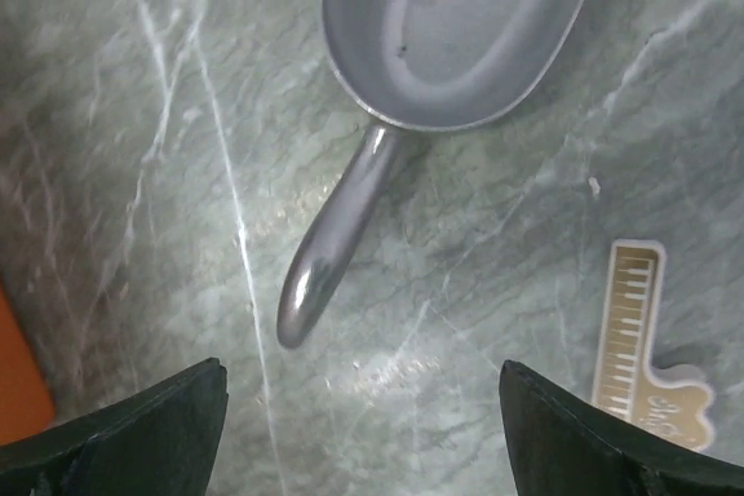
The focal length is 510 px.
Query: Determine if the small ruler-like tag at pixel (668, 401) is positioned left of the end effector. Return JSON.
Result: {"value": false}
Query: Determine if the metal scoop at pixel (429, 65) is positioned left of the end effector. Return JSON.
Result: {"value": false}
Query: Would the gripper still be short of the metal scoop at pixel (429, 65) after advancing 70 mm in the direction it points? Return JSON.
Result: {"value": true}
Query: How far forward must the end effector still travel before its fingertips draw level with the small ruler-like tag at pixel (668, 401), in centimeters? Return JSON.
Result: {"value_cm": 2.3}
